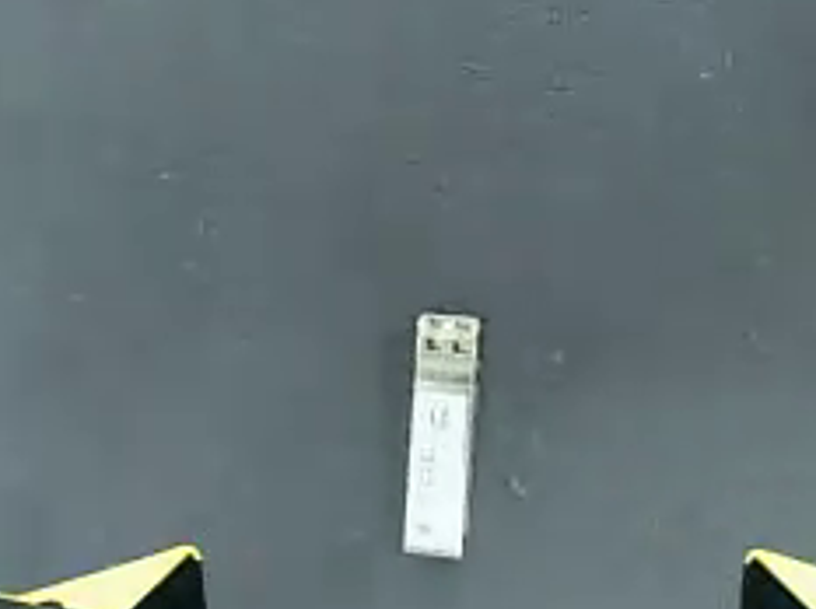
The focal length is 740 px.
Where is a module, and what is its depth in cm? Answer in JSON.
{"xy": [436, 435], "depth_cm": 16.5}
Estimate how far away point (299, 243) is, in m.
0.178
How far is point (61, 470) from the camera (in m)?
0.181
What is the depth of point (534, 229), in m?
0.172
